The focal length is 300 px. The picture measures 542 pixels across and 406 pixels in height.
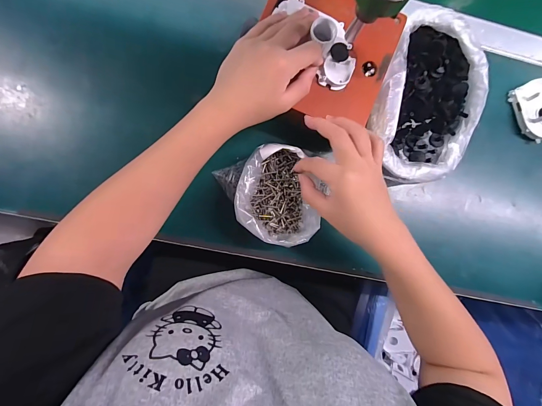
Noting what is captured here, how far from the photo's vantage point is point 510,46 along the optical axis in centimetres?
41.9

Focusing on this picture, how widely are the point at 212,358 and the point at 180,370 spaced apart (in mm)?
28

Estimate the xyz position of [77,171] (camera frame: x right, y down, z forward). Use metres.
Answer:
(-0.238, -0.038, 0.369)

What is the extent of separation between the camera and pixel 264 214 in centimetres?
34.8

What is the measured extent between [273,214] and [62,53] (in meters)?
0.323

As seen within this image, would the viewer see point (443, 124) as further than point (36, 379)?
Yes

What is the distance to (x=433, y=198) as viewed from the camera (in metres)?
0.411

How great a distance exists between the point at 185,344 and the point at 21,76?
0.372 metres

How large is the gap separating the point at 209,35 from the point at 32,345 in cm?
37.3

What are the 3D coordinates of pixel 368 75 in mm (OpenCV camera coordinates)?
(110, -143, 336)

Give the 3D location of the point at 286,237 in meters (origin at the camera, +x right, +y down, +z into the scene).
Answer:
(0.019, 0.042, 0.351)

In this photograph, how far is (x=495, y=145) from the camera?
41.9cm

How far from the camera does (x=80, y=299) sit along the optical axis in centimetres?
24.4

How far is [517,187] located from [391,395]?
0.360 m

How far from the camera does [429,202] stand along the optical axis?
410 mm

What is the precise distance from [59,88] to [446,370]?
1.831 feet

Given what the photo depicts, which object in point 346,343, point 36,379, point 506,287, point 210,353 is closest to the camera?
point 36,379

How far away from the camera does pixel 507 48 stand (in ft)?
1.382

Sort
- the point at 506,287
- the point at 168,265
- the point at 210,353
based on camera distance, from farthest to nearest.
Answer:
the point at 168,265, the point at 506,287, the point at 210,353

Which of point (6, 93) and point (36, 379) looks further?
point (6, 93)

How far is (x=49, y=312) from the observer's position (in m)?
0.227

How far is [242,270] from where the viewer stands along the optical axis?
494 mm
